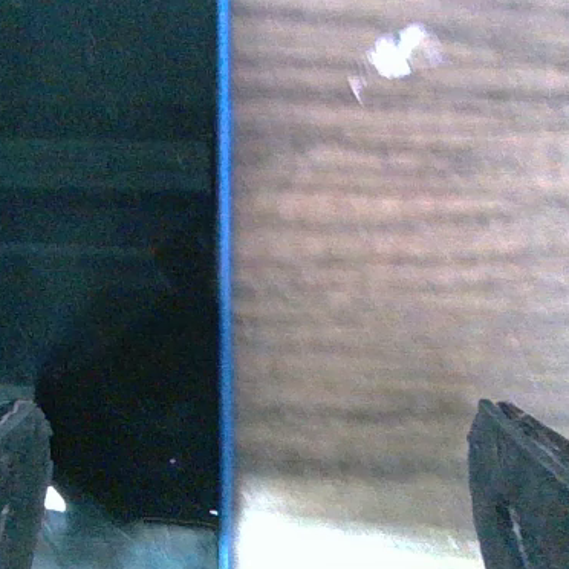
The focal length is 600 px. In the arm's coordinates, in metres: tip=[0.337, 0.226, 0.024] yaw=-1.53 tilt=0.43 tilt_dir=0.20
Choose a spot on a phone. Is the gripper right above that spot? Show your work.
Phone: pixel (13, 17)
Where the gripper would land: (262, 419)
Gap right in the picture ≈ -0.040 m
Gap up in the picture ≈ 0.068 m
Picture right, in the arm's axes = (cos(yaw), sin(yaw)) = (cos(-1.53), sin(-1.53)) = (0.041, -0.999)
Picture up, in the arm's axes = (-sin(yaw), cos(yaw)) = (0.999, 0.041)
Move = gap right · picture right + gap up · picture up = -0.040 · (0.041, -0.999) + 0.068 · (0.999, 0.041) = (0.066, 0.043) m
Target = tip + move = (0.337, 0.226) + (0.066, 0.043) = (0.403, 0.269) m
Length of the move = √(0.066² + 0.043²) = 0.079 m
Lined up (within 0.02 m)? 0.079 ≥ 0.02, so no
